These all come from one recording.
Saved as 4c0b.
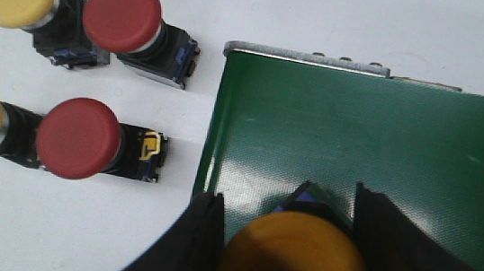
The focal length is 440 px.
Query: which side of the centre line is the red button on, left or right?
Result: left
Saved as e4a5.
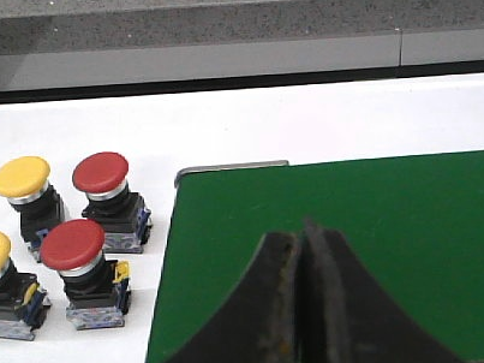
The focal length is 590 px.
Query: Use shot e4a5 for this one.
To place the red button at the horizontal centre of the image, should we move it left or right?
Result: right
